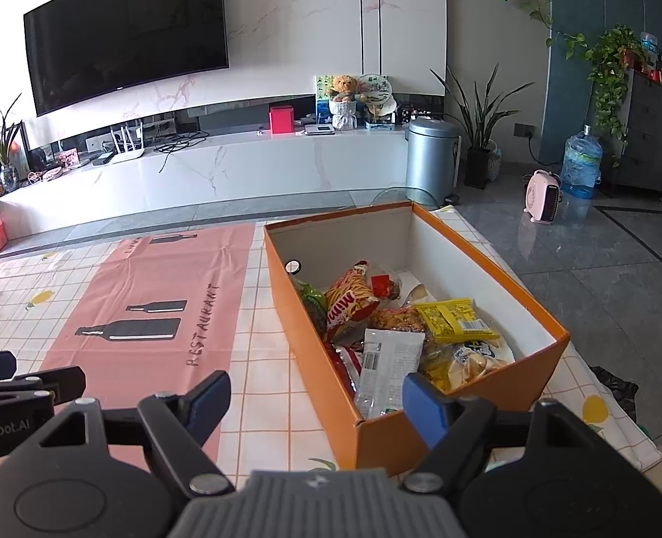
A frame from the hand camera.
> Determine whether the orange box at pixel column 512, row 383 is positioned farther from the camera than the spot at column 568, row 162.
nope
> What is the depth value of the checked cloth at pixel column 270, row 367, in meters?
Its depth is about 0.398 meters.
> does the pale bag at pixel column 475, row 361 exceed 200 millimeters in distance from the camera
yep
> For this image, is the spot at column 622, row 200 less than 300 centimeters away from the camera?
yep
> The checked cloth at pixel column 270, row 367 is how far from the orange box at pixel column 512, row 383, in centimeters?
25.6 centimeters or so.
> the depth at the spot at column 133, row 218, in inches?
Roughly 67.6 inches from the viewpoint.
